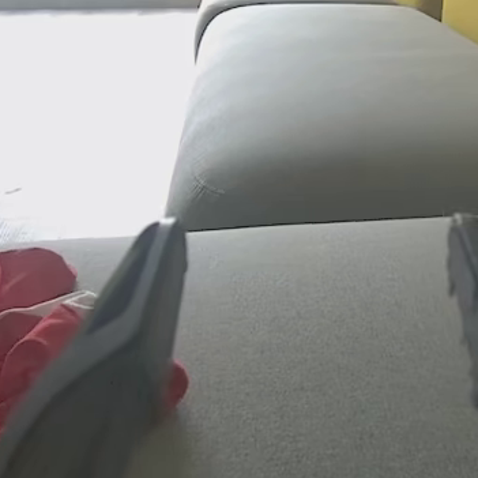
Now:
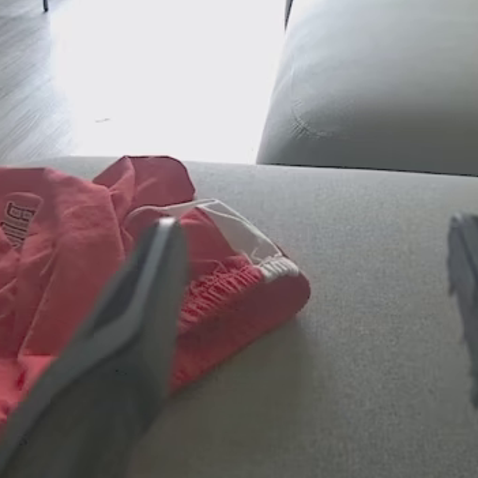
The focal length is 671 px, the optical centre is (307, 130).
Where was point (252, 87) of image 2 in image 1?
[169, 140]
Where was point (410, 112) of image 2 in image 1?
[310, 159]
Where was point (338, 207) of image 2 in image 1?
[226, 277]
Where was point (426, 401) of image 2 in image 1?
out of view
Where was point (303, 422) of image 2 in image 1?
out of view
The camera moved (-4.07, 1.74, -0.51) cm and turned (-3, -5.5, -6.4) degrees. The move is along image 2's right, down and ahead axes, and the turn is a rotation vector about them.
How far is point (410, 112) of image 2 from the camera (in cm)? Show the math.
Same point in image 1: (310, 159)
Lens distortion: small
With the camera's turn undone = (310, 159) rotated by (3, 5.5, 6.4) degrees = (373, 128)
Shift in x = 373 - 410 = -37 px
Pixels from centre = 373 - 307 = 66 px
Depth = (focal length · move right - pixels from centre · move ahead) / shift = (671 · (-4.07) - 66 · (-0.51)) / (-37) = (-2730.97 - (-33.66)) / (-37) = -2697.31 / (-37) = 72.9 cm
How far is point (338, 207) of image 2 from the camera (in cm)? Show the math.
Same point in image 1: (226, 277)
Lens distortion: small
With the camera's turn undone = (226, 277) rotated by (3, 5.5, 6.4) degrees = (278, 233)
Shift in x = 278 - 338 = -60 px
Pixels from centre = 278 - 307 = -29 px
Depth = (focal length · move right - pixels from centre · move ahead) / shift = (671 · (-4.07) - (-29) · (-0.51)) / (-60) = (-2730.97 - 14.79) / (-60) = -2745.76 / (-60) = 45.8 cm
